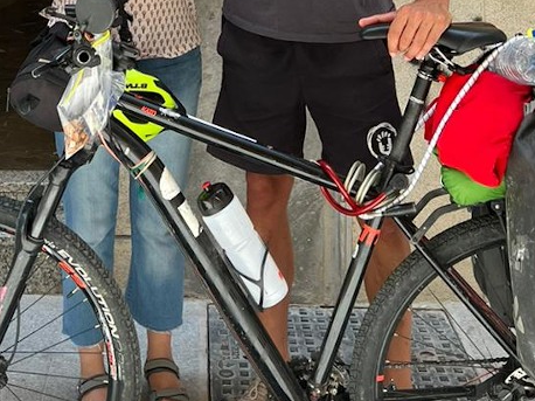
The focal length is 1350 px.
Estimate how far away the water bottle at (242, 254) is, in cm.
298.2
